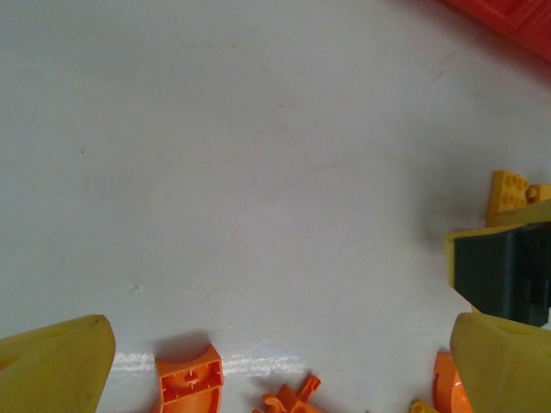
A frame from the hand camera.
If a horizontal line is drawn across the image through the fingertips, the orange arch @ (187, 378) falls below it.
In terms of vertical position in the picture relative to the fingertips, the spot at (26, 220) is further up.
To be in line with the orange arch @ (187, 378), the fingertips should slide 1.9 inches left.
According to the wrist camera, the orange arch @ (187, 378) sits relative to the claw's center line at 3.2 inches down.
